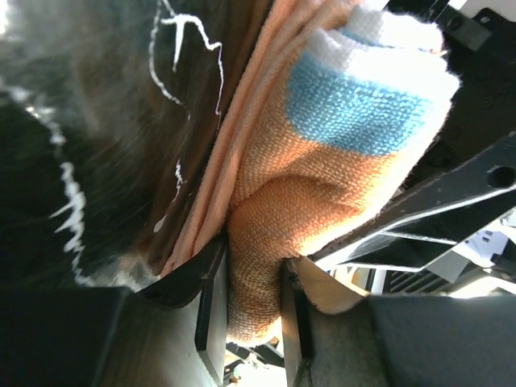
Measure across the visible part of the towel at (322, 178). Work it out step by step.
True span ~ 5.9 cm
Edges: (220, 133), (383, 205)
Span in the image = sqrt((383 - 220)**2 + (205 - 133)**2) = 178 px
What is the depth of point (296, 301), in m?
0.066
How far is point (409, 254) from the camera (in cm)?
15.9
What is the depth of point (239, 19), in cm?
7.8
